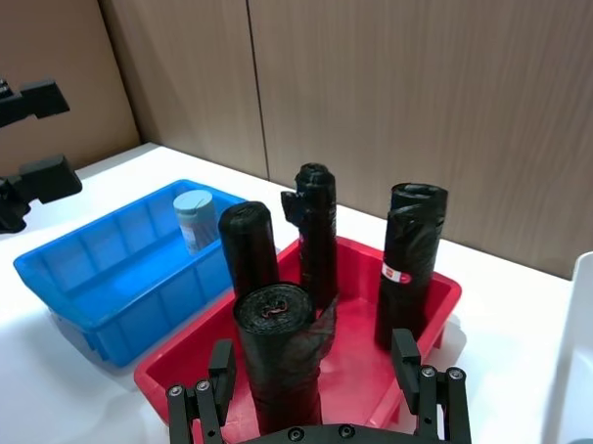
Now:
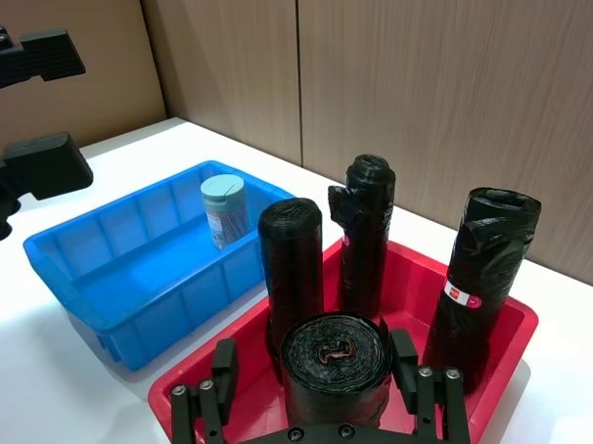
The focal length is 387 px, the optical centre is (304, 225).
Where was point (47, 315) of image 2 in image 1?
[37, 324]
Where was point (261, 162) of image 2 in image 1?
[231, 179]
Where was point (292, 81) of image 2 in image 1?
[253, 104]
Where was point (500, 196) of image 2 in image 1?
[416, 188]
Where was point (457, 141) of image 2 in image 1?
[398, 148]
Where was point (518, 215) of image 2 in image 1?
[428, 202]
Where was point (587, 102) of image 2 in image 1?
[494, 109]
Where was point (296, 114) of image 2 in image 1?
[259, 133]
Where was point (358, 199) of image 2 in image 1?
[306, 201]
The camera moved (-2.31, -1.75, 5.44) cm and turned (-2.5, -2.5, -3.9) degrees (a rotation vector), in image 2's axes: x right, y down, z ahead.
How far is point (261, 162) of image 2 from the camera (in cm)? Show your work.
Match in image 1: (231, 179)
Lens distortion: small
Corrected for the turn = (231, 179) rotated by (2.5, 2.5, 3.9) degrees = (252, 158)
Parallax in x = 252 - 261 = -9 px, too small to triangulate
Depth ~ 66.4 cm
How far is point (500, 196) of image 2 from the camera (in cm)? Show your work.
Match in image 1: (416, 188)
Lens distortion: small
Corrected for the turn = (416, 188) rotated by (2.5, 2.5, 3.9) degrees = (438, 179)
Parallax in x = 438 - 500 = -62 px
Pixels from centre = 438 - 304 = 134 px
Depth = (focal length * move right - pixels from centre * move ahead) / parallax = (387 * (-2.31) - 134 * 5.44) / (-62) = (-893.97 - 728.96) / (-62) = -1622.93 / (-62) = 26.2 cm
